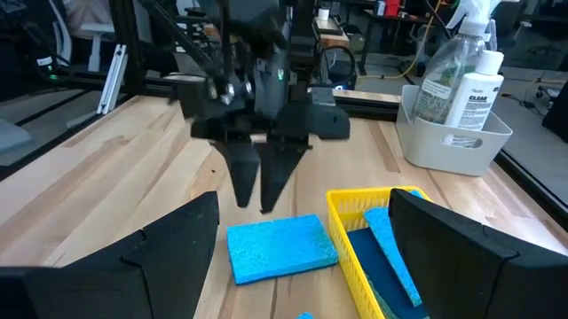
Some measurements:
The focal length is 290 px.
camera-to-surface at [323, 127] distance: 9 inches
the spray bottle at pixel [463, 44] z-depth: 17 inches
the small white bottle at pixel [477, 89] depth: 16 inches
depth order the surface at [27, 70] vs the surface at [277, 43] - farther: The surface at [27, 70]
